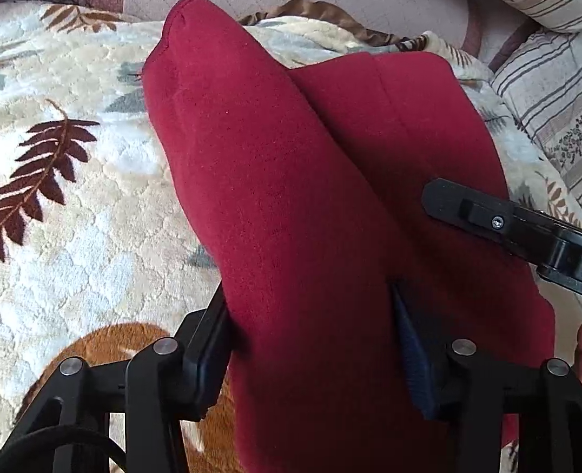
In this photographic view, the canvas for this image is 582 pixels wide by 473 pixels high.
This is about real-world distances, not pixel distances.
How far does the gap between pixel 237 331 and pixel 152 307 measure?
94 mm

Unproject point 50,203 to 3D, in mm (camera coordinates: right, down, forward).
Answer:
(-155, -17, 173)

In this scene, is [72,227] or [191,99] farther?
[72,227]

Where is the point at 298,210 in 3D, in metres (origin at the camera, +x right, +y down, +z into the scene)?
(0.002, -0.008, 0.100)

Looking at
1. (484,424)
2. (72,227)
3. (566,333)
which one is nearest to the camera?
(484,424)

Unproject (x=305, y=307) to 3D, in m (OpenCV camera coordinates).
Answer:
(0.004, 0.020, 0.093)

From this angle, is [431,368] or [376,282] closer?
[431,368]

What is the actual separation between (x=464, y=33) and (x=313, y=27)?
364mm

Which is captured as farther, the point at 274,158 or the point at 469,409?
the point at 274,158

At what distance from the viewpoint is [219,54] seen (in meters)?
0.12

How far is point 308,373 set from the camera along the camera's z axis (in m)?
0.09

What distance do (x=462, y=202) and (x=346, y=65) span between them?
9.8 cm

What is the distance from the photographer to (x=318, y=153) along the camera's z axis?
10.9 centimetres

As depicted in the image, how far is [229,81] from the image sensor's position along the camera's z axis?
4.62 inches

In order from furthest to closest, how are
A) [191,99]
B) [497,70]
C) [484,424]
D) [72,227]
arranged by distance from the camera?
1. [497,70]
2. [72,227]
3. [191,99]
4. [484,424]

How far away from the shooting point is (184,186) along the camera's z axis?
0.383ft

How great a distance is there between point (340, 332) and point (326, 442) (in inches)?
1.32

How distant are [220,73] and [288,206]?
0.07 meters

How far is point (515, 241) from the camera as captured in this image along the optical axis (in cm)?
10.8

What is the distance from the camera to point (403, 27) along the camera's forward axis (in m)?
0.46

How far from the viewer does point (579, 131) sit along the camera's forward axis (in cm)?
42.5

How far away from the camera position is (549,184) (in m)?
0.42

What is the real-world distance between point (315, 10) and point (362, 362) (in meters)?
0.46
